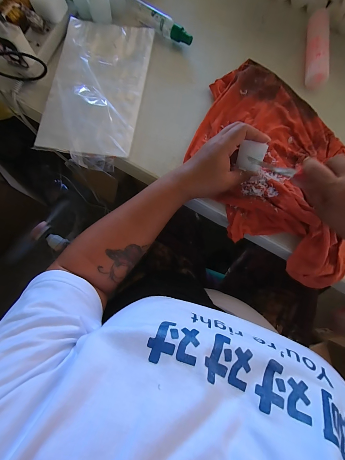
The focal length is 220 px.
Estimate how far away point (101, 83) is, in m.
0.35
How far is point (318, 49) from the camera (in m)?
0.37
